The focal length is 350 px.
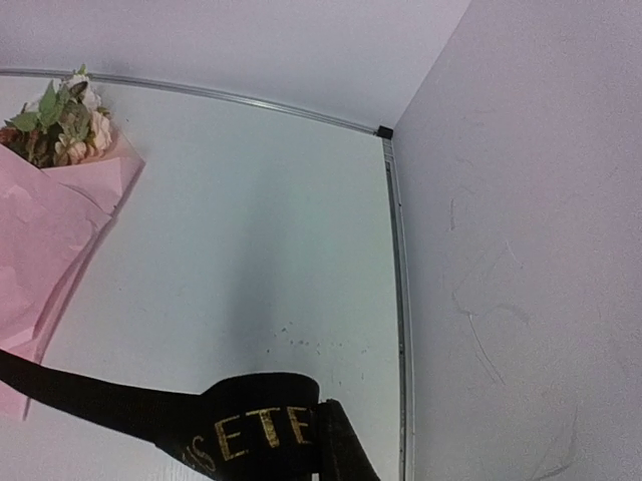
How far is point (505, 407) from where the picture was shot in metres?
0.275

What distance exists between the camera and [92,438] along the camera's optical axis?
0.910 feet

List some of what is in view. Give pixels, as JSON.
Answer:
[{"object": "ribbon", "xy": [232, 431]}]

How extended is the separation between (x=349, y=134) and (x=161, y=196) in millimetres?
360

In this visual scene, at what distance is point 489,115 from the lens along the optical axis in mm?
386

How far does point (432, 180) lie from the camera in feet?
1.625

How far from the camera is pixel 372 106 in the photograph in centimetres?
64.3

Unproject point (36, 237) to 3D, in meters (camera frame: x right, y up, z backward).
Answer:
(-0.331, 0.004, -0.322)

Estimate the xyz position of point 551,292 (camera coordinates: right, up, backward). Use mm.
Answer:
(214, -46, -259)

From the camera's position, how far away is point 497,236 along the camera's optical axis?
0.347 meters

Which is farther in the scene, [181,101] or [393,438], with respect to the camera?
[181,101]

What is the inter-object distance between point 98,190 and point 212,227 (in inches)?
6.45

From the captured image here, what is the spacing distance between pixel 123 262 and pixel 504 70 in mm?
539

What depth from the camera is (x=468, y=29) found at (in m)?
0.440

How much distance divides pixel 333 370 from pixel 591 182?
343 millimetres

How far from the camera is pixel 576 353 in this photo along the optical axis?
0.712ft

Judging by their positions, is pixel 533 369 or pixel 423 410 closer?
pixel 533 369

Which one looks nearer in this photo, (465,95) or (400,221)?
(465,95)
